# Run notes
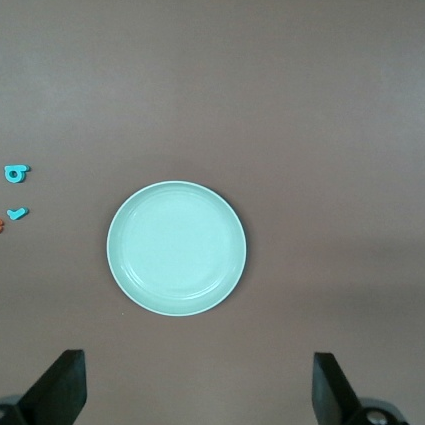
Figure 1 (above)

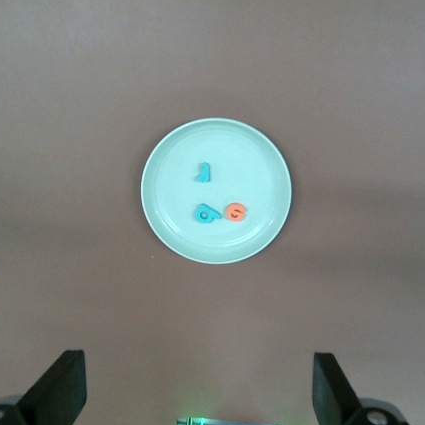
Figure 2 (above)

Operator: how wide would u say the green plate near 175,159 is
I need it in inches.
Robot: 7.8
